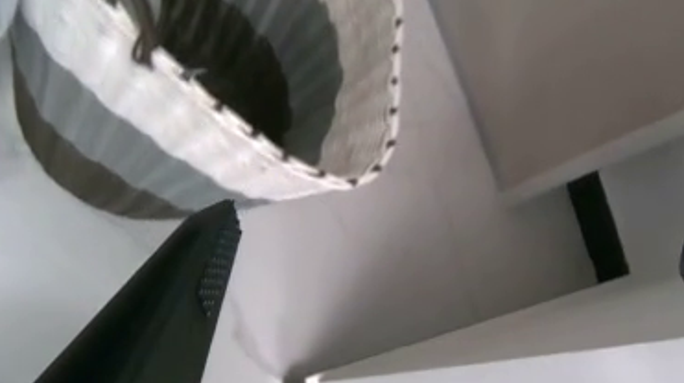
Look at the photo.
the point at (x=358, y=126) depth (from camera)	0.671m.
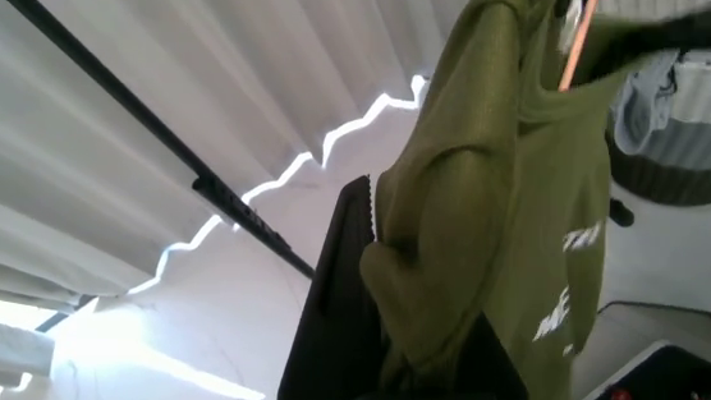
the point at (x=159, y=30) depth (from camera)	1.089m.
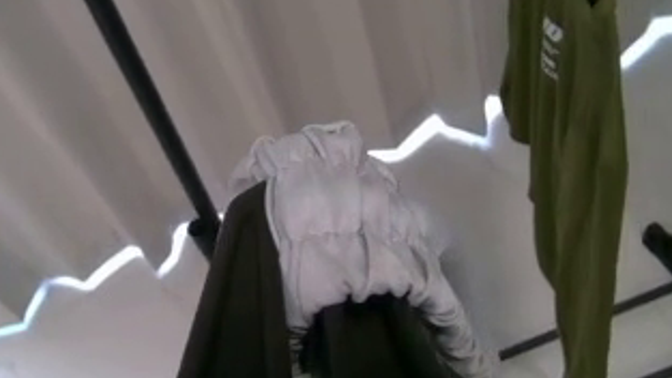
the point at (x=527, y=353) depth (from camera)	1.367m.
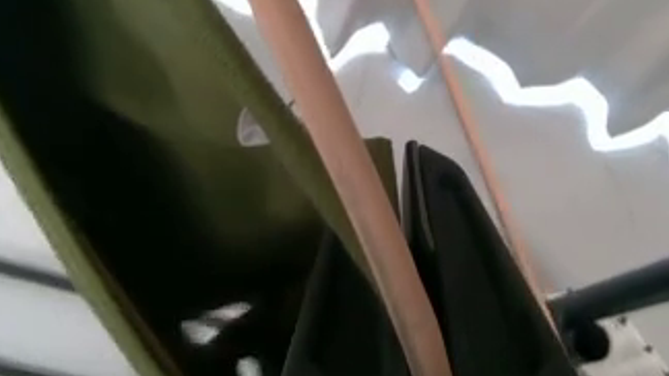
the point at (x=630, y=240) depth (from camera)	1.290m.
